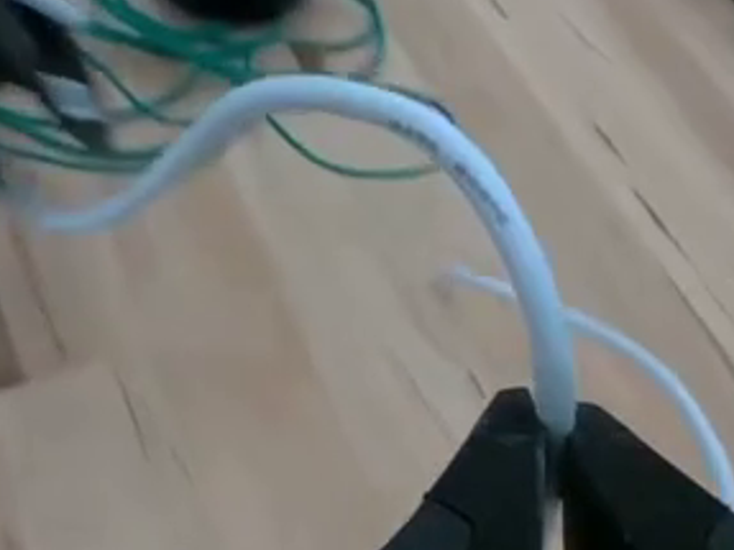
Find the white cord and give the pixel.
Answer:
(497, 211)

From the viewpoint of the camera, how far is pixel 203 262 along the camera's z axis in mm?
279

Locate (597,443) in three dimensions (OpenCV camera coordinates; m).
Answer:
(0.025, 0.018, 0.086)

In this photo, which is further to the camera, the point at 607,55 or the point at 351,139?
the point at 607,55

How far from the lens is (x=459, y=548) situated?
2.54 inches

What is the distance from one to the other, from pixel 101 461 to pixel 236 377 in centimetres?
4.3

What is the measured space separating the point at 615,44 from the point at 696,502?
33.4cm

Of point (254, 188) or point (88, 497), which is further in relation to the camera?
point (254, 188)

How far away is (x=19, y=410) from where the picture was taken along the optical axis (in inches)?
9.60

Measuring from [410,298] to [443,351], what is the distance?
23 millimetres

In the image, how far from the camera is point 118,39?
13.29 inches

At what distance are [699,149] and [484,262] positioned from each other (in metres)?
0.118

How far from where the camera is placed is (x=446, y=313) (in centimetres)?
27.3

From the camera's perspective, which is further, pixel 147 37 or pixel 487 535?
pixel 147 37

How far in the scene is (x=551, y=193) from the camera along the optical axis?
0.310 metres

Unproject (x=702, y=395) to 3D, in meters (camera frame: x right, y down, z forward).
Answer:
(0.110, 0.040, 0.260)

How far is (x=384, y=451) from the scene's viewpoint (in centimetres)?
24.2

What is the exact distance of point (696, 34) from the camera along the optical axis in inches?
15.00
